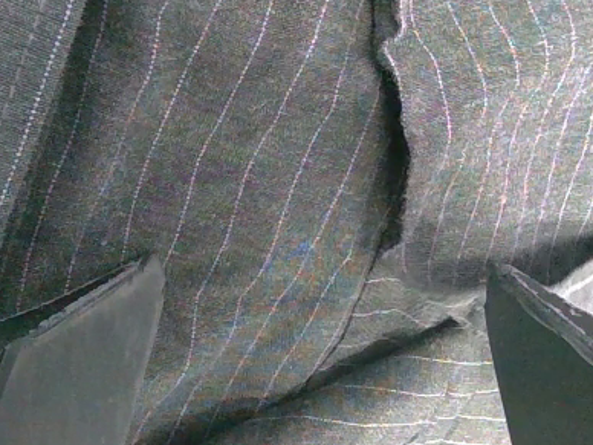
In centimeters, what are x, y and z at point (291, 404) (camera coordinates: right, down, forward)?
(-0.1, 5.6, 18.7)

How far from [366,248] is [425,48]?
0.190 feet

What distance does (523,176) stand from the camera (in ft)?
0.58

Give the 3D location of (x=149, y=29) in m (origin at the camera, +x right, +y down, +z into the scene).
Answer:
(-0.029, -0.038, 0.119)

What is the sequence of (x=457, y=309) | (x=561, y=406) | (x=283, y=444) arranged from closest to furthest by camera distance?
(x=561, y=406) → (x=283, y=444) → (x=457, y=309)

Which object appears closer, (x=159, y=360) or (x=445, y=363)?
(x=159, y=360)

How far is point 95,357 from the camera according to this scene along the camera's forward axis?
0.12m

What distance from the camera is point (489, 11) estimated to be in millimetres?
144

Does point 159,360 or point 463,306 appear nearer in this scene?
point 159,360

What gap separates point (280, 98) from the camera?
13.7 centimetres

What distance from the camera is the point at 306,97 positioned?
5.49 inches

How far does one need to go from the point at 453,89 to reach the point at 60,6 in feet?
0.30

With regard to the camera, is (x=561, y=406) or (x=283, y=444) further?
(x=283, y=444)

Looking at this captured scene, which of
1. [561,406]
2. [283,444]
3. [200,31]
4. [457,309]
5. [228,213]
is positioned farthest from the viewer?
[457,309]

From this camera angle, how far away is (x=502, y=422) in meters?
0.23

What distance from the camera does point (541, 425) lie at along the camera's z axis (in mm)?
104

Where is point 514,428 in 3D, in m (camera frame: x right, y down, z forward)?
(0.045, 0.042, 0.121)

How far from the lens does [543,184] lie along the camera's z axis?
182 millimetres

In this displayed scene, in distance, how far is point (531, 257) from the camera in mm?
198

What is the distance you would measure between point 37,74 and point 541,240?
0.16 m

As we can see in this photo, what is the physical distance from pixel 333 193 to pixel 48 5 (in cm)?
7.8

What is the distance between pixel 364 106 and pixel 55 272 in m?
0.08
